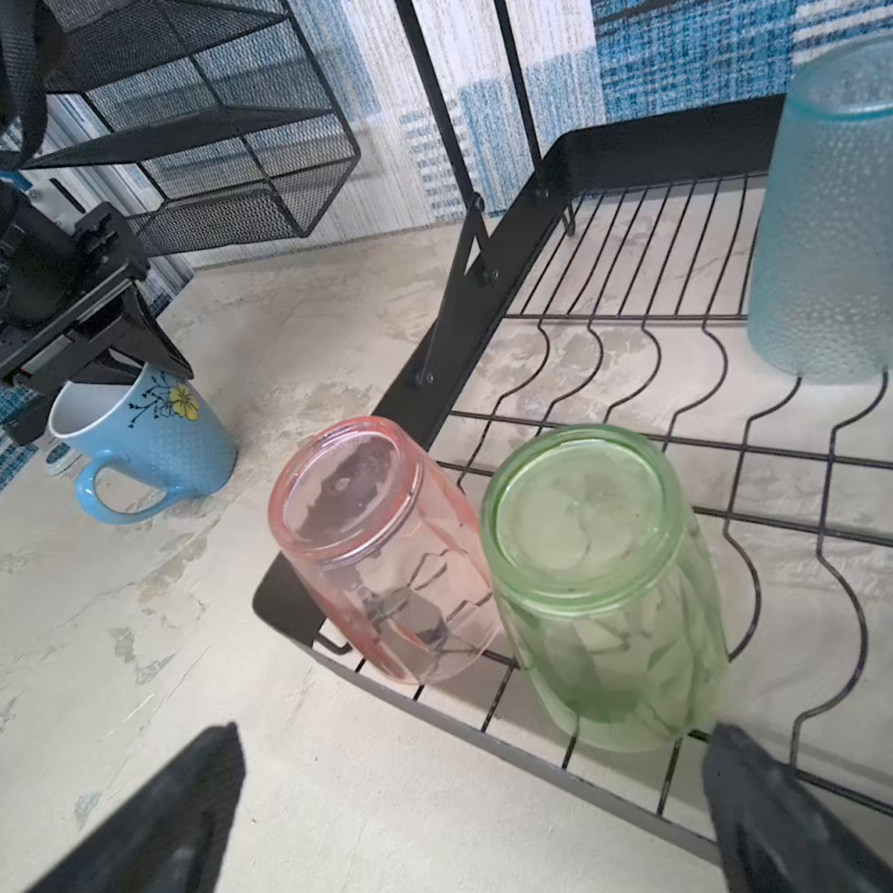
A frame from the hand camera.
Would the dimpled light-blue mug lead if the dimpled light-blue mug and the tall pebbled teal cup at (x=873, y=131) got reeled in toward the camera together?

no

Using only one horizontal arrow key, which one, left or right, walks a crosshair from the dimpled light-blue mug onto the tall pebbled teal cup?

right

If the picture were reflected across its vertical centre line, is the tall pebbled teal cup then to the right or left of the dimpled light-blue mug?

left

If both were identical tools, which would look smaller to this wrist camera, the dimpled light-blue mug or the tall pebbled teal cup?

the dimpled light-blue mug

Suppose the gripper picks items starting from the bottom of the frame and working up. Which of the tall pebbled teal cup or the dimpled light-blue mug does it pick first?

the dimpled light-blue mug

